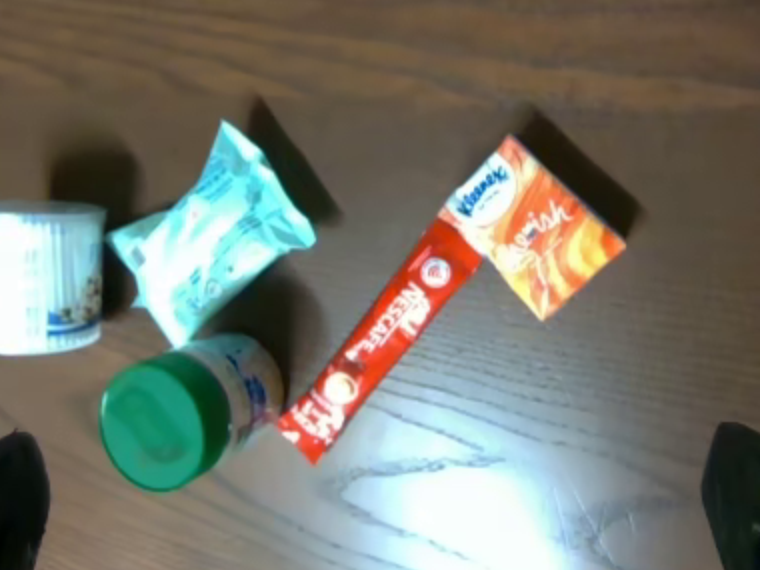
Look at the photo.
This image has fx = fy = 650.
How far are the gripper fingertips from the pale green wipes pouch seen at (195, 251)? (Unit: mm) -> ~289 millimetres
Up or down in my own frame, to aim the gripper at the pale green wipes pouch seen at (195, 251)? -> down
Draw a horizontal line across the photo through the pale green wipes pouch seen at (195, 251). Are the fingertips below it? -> yes
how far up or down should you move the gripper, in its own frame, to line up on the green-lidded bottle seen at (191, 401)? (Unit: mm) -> 123 millimetres down
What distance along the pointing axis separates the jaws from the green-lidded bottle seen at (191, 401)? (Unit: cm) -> ~17.9 centimetres
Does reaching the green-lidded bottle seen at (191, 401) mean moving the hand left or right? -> left
